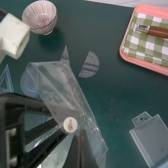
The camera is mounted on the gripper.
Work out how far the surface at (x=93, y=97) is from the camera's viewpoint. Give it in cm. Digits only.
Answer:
27.4
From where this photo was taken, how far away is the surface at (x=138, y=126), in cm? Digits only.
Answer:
25.3
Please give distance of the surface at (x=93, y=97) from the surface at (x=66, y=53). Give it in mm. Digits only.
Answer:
167
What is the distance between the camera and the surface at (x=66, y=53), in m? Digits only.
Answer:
0.316
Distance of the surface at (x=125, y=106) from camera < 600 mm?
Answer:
yes
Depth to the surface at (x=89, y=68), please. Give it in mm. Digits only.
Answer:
299
